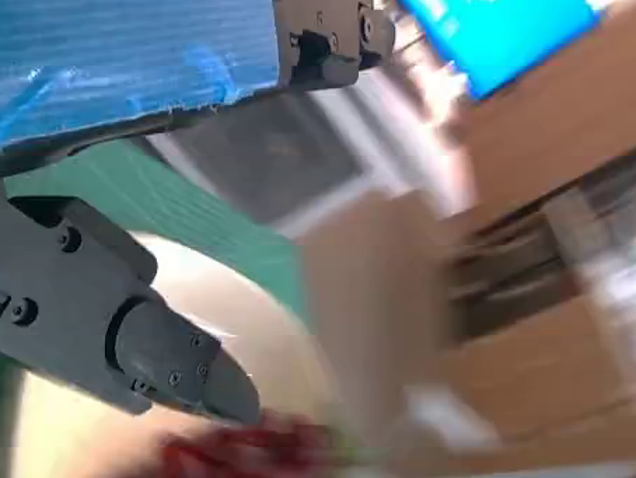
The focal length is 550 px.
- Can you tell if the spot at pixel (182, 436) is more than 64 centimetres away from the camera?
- Nope
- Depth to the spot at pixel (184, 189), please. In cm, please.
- It's 49.1 centimetres away.
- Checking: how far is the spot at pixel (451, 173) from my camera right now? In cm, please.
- Depth: 130.4 centimetres.
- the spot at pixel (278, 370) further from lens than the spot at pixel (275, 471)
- Yep
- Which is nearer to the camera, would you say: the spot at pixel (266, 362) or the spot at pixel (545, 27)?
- The spot at pixel (266, 362) is nearer the lens.
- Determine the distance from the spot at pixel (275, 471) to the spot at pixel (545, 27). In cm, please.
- Roughly 106.0 centimetres.
